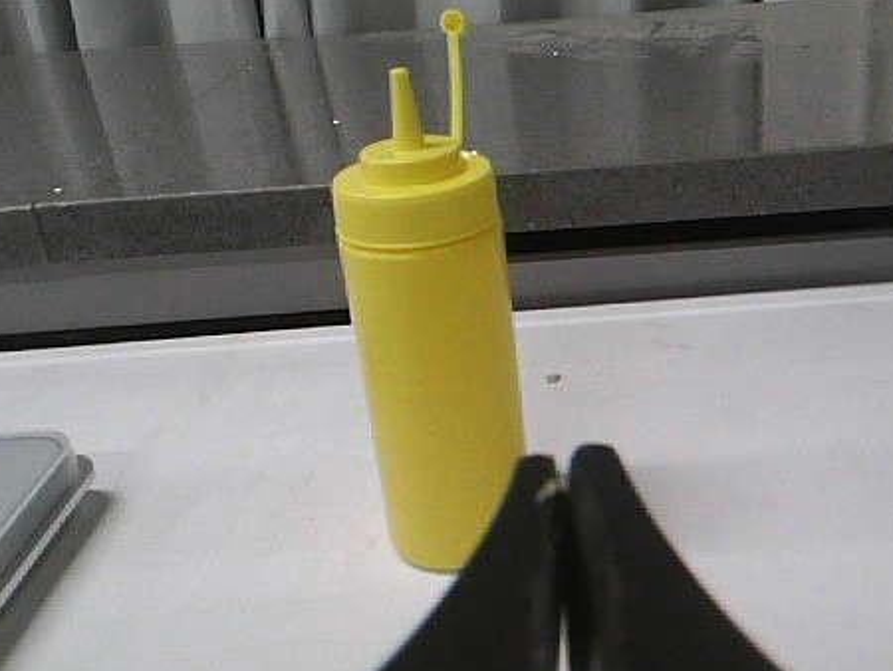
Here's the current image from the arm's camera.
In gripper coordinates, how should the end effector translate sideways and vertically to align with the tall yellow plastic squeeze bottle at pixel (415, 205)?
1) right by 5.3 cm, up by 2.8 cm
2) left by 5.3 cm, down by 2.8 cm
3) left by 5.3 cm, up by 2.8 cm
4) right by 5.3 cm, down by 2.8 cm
2)
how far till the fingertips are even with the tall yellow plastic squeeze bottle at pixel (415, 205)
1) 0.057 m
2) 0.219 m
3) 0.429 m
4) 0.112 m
2)
